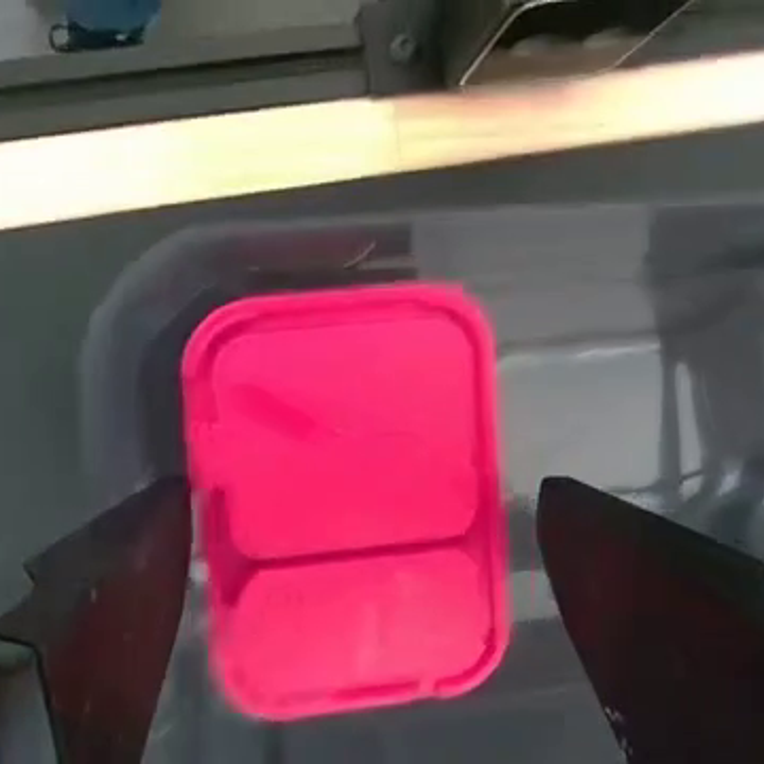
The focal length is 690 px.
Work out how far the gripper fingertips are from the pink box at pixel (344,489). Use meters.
About 0.003 m.
